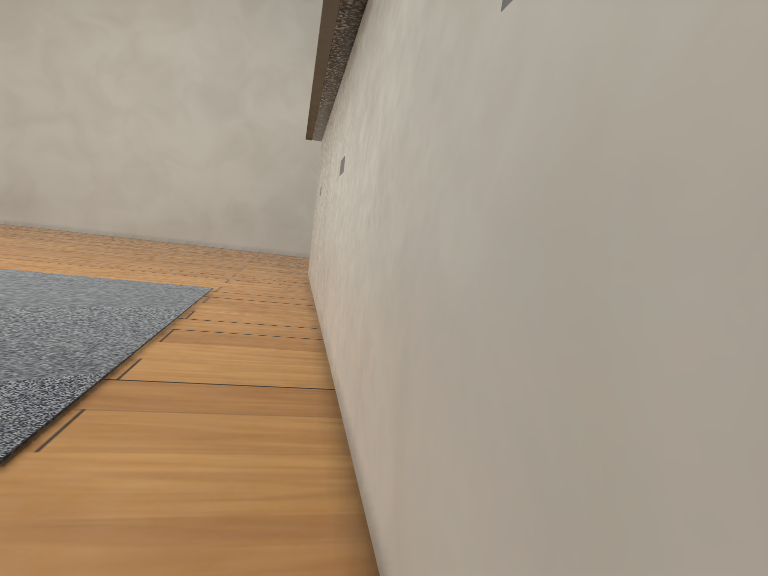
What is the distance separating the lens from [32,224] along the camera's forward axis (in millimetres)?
3663

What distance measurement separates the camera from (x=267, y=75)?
12.653 ft

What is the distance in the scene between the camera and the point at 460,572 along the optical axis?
0.827ft

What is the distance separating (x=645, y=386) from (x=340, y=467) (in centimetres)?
53.9

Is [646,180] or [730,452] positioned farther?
[646,180]

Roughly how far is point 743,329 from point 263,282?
224.6cm

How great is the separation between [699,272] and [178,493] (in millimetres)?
567

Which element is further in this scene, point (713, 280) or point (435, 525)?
point (435, 525)

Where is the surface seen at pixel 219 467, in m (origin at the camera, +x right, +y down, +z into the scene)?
(-0.219, 0.239, 0.569)

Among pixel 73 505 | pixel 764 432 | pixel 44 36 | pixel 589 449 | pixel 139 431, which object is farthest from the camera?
pixel 44 36

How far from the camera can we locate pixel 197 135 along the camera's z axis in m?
3.816

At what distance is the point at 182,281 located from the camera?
1.956 meters

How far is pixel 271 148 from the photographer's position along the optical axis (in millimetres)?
3956

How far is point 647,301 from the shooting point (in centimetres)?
14.0

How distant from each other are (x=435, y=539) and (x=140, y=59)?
448.5 cm

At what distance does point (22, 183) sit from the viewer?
3604 millimetres

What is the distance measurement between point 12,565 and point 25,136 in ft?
14.438

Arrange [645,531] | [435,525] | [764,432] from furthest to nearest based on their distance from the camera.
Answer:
1. [435,525]
2. [645,531]
3. [764,432]

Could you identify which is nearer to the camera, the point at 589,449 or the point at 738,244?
the point at 738,244

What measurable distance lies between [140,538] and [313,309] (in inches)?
50.28

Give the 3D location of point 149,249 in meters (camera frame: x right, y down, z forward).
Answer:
(-1.711, -0.281, 3.123)

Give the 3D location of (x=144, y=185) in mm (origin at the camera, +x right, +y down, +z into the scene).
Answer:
(-2122, -908, 3791)

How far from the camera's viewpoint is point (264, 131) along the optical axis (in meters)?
3.922
